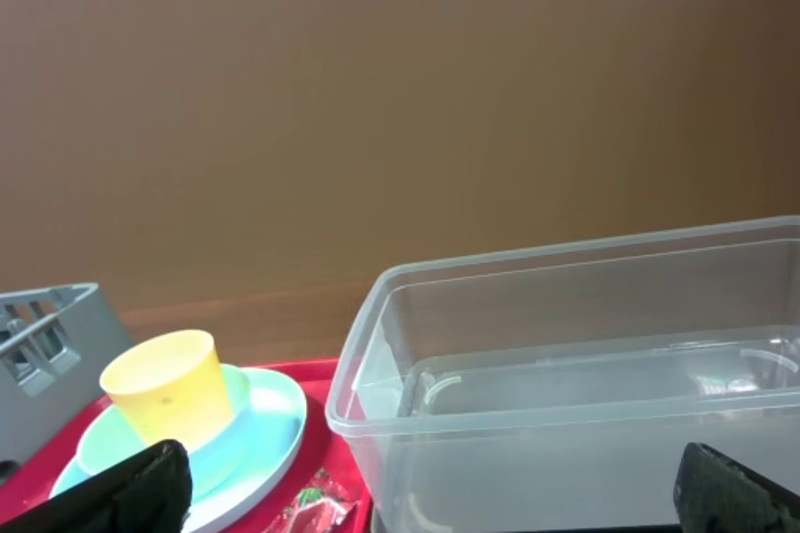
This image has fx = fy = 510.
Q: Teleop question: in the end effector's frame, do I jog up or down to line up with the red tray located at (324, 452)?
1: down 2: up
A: 1
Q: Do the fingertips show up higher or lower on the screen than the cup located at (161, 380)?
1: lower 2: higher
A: 1
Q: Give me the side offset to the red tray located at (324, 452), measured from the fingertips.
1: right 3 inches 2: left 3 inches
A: 2
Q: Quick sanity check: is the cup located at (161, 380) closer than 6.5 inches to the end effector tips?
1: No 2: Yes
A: 1
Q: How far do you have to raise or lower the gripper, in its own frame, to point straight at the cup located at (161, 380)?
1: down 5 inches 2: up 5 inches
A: 1
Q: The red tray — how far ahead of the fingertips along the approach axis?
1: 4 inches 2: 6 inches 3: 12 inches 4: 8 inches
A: 4
